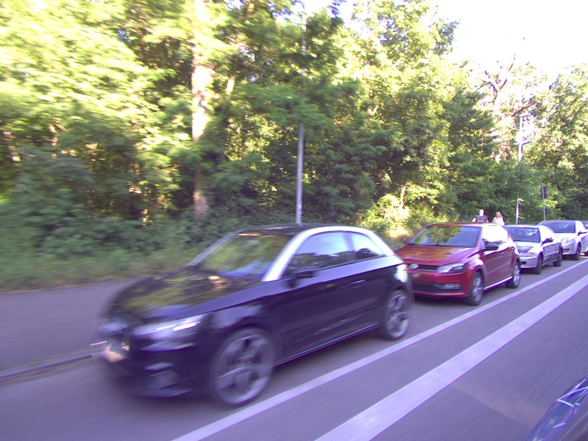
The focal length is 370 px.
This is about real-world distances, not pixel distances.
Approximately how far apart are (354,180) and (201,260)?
1448 centimetres

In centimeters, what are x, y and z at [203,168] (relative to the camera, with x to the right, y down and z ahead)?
(-257, -141, 1044)

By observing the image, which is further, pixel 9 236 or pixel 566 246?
pixel 566 246

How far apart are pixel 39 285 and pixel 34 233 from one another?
5.08ft

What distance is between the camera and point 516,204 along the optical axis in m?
31.8

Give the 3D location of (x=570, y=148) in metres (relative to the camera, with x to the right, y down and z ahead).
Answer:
(31.45, -7.91, 44.75)

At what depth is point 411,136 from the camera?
15458 mm

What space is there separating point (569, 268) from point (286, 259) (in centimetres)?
1075

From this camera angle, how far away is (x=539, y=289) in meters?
8.24

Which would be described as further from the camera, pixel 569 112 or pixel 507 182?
pixel 569 112

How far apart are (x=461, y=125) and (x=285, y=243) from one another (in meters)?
25.0

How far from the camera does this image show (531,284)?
344 inches

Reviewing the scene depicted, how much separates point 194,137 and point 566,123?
5350 cm

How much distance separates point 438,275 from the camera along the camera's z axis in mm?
6513

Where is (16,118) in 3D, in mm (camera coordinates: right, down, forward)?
(-7324, -2585, 9330)

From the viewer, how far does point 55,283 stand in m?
6.50

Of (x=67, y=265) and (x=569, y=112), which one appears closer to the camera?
(x=67, y=265)

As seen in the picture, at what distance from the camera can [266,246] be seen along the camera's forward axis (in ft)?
12.5

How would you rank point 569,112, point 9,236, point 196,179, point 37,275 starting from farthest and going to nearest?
point 569,112, point 196,179, point 9,236, point 37,275

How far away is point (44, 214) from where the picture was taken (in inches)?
323

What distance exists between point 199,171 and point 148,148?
163 cm

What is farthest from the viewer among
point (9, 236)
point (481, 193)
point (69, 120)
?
point (481, 193)

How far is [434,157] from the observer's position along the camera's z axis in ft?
56.9
